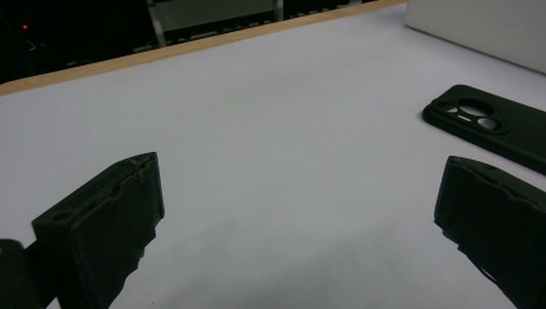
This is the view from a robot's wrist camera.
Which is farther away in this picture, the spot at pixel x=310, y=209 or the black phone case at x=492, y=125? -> The black phone case at x=492, y=125
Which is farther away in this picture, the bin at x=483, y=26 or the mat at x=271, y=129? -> The bin
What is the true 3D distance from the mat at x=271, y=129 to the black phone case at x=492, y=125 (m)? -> About 0.188 m
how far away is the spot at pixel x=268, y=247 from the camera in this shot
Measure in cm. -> About 16.8 cm
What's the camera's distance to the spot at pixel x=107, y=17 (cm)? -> About 138.5 cm
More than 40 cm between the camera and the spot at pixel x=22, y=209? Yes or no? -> No
